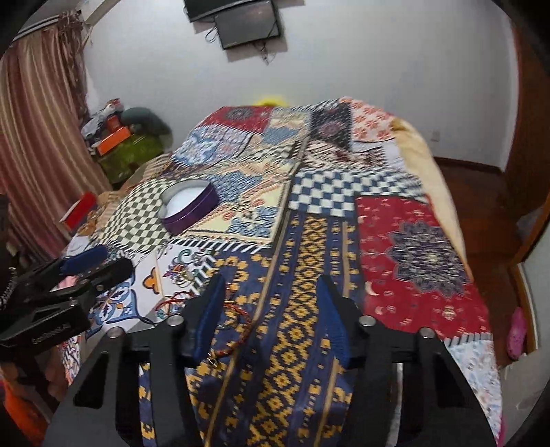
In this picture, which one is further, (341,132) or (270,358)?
(341,132)

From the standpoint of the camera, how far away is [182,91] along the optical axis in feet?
4.30

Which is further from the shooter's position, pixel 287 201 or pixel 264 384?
pixel 287 201

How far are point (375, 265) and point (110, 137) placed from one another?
1748mm

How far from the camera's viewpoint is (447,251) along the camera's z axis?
190mm

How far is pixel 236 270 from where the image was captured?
0.20 meters

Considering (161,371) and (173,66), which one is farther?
(173,66)

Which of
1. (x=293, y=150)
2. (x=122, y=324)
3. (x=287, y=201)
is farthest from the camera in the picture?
(x=293, y=150)

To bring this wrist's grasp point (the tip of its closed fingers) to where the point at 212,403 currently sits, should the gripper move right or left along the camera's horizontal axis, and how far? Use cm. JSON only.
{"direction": "left", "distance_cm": 3.6}

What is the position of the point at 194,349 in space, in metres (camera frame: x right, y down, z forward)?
(-0.026, 0.043, 0.063)

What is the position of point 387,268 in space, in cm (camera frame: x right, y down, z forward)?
(12.3, 4.2, 19.1)

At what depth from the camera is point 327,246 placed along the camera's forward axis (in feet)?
0.75

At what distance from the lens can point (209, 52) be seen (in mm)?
1062

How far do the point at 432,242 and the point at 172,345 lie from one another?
0.906 ft

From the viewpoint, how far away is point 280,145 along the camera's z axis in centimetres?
44.9

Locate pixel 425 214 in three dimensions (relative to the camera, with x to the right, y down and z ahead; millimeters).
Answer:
(220, -18, 238)

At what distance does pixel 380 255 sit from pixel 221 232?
181mm

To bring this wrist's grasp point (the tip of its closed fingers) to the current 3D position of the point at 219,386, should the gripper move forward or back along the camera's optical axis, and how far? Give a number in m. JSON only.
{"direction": "back", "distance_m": 0.022}

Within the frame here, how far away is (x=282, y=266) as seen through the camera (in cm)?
20.2

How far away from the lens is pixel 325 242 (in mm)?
233

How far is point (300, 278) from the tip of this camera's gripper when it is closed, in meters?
0.07

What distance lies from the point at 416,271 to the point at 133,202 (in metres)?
0.49

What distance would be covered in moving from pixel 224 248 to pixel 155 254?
0.10m

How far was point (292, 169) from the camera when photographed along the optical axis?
33.0cm

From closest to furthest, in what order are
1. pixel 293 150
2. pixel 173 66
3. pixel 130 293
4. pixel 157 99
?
1. pixel 130 293
2. pixel 293 150
3. pixel 173 66
4. pixel 157 99

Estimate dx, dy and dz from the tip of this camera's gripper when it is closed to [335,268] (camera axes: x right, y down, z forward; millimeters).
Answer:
(65, 4, 69)

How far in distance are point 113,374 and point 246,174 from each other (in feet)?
1.21
